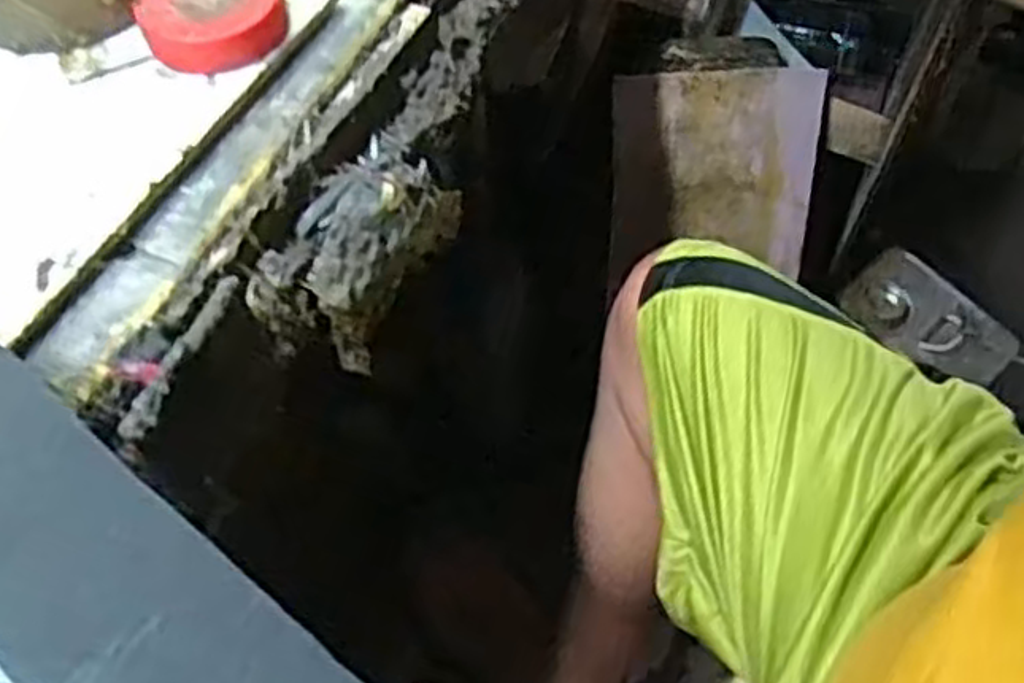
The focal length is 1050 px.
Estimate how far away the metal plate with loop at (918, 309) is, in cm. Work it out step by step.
Opposite edges: (861, 270), (996, 379)
Real span ≈ 16.8 cm
Span in the image = √((996 - 861)² + (379 - 270)²) = 174 px
Distance from the camera = focal length × real span / span in the image = 1050 × 16.8 / 174 = 101.4 cm
